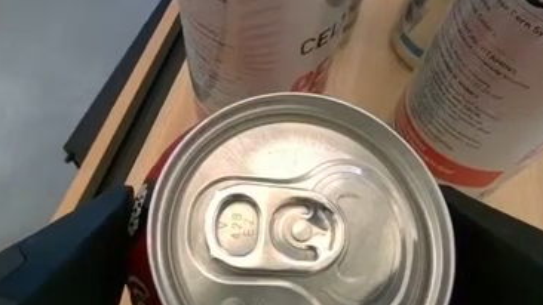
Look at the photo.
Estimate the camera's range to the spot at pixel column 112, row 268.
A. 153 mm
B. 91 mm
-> B
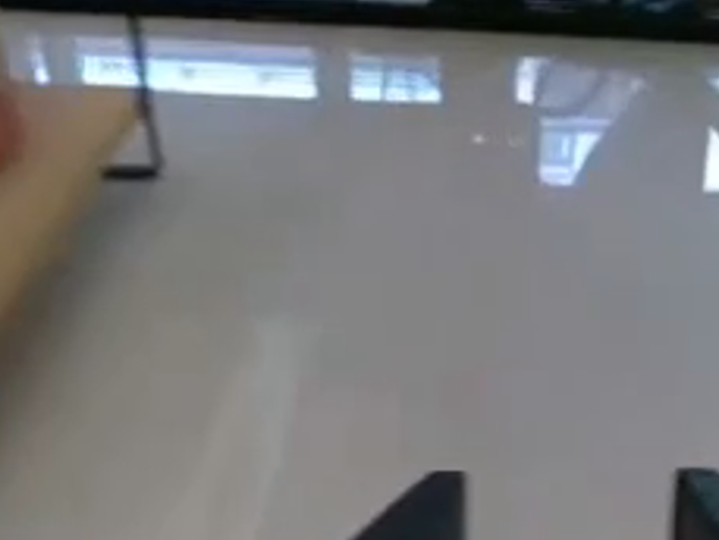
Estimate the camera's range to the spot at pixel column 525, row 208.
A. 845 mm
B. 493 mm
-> B
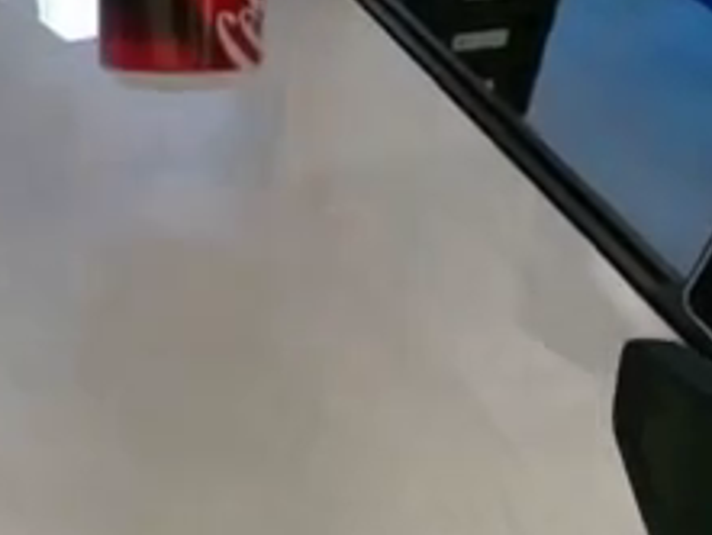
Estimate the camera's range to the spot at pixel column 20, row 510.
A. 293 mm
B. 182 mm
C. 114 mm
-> A
